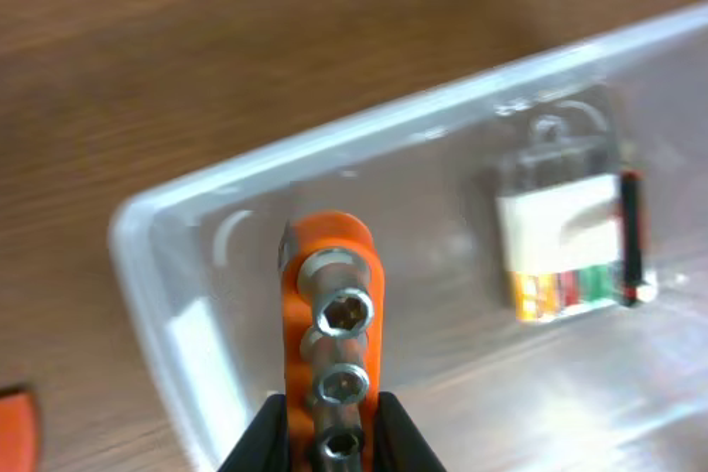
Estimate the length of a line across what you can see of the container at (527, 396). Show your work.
Real size ≈ 28.3 cm
Edge pixels: (431, 90), (557, 467)
Apparent size = √((557 - 431)² + (467 - 90)²) = 397 px
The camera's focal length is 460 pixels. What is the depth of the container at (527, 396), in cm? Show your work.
Distance from the camera = focal length · real size / apparent size = 460 · 28.3 / 397 = 32.8 cm
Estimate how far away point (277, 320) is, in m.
0.303
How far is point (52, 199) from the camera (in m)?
0.281
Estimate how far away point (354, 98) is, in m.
0.292
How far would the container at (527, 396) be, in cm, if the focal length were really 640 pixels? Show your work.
Distance from the camera = focal length · real size / apparent size = 640 · 28.3 / 397 = 45.6 cm
